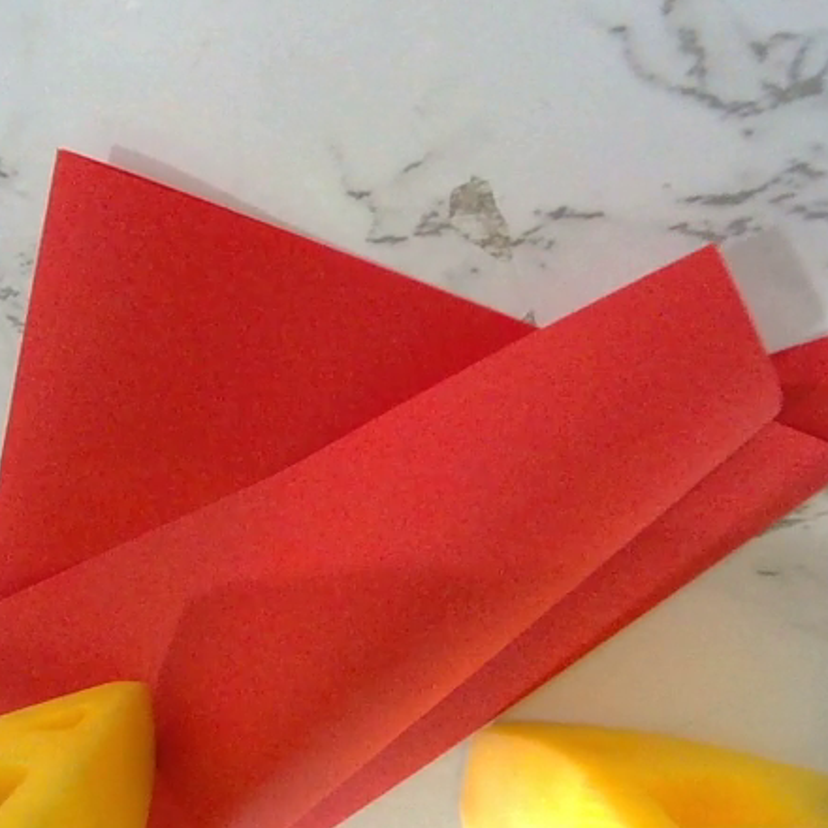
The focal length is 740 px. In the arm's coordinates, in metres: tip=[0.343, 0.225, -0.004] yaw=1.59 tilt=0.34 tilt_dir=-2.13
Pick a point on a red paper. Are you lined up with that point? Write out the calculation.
Red paper: at (322, 499)
Going straight down, the gripper lands at: (337, 724)
Error right in the image ≈ 0.001 m
Error up in the image ≈ 0.032 m
Image right, in the arm's axes = (cos(yaw), sin(yaw)) = (cos(1.59), sin(1.59)) = (-0.019, 1.000)
Image up, in the arm's axes = (-sin(yaw), cos(yaw)) = (-1.000, -0.019)
Move = error right × image right + error up × image up = 0.001 × (-0.019, 1.000) + 0.032 × (-1.000, -0.019) = (-0.032, 0.000) m
New position = tip + move = (0.343, 0.225) + (-0.032, 0.000) = (0.311, 0.225) m
Distance to move = √((-0.032)² + 0.000²) = 0.032 m
Lined up (within 0.02 m)? 0.032 ≥ 0.02, so no
